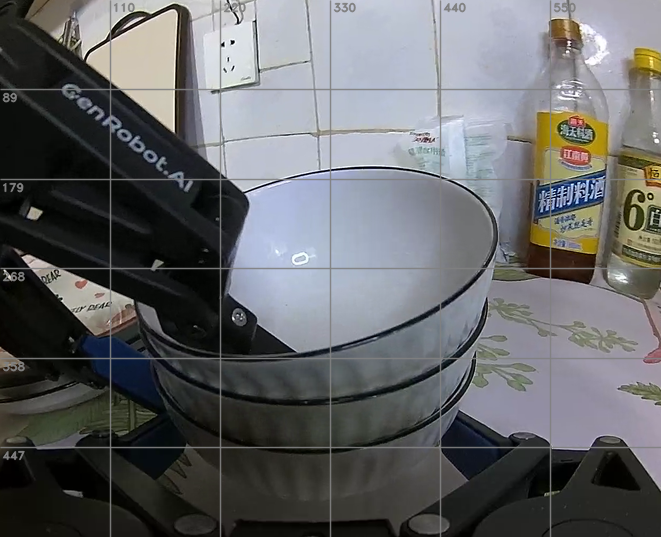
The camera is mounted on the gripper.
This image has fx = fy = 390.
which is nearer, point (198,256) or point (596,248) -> point (198,256)
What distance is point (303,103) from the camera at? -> 0.470 m
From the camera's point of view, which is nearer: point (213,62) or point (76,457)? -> point (76,457)
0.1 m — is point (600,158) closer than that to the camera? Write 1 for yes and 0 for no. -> 0
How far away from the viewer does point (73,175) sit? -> 0.064 m
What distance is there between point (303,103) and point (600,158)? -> 0.346 m
